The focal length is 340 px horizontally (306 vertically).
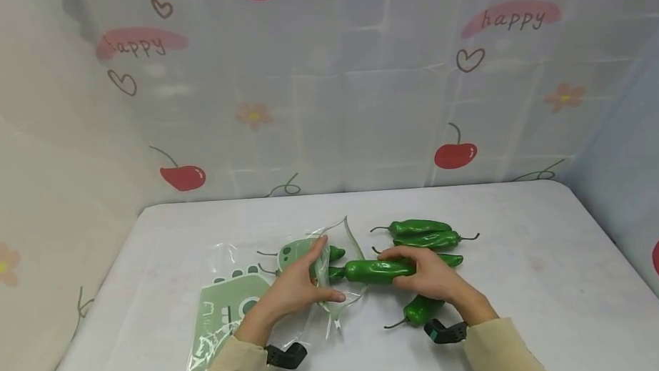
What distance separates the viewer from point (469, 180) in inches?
31.77

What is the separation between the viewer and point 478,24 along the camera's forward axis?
532 mm

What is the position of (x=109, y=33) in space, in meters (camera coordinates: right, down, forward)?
(-0.344, -0.264, 0.543)

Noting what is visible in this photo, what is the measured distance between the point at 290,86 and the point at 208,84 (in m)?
0.143

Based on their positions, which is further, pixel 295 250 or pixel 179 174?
pixel 179 174

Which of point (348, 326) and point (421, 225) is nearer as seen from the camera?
point (348, 326)

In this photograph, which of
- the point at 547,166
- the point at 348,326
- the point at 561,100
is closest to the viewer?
the point at 348,326

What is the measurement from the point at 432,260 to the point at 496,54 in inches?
16.15

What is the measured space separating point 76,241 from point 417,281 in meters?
0.621

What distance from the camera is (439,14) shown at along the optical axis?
1.687 feet

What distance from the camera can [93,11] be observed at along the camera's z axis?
0.520m

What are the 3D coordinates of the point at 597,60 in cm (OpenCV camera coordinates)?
(47.6, -24.5, 57.4)

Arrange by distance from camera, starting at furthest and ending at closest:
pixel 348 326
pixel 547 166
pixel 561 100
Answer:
pixel 547 166 > pixel 561 100 > pixel 348 326

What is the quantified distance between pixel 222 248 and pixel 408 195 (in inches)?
17.41

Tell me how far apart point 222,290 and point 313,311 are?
0.185 m

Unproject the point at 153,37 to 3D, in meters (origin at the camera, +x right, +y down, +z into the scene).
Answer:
(-0.273, -0.256, 0.536)

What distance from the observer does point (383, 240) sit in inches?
26.99

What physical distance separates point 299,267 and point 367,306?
6.20 inches

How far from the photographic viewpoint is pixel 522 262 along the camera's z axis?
62.9 cm

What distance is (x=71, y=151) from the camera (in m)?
0.649

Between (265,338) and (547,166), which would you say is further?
(547,166)

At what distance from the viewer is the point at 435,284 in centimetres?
49.9

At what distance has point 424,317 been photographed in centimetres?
55.4
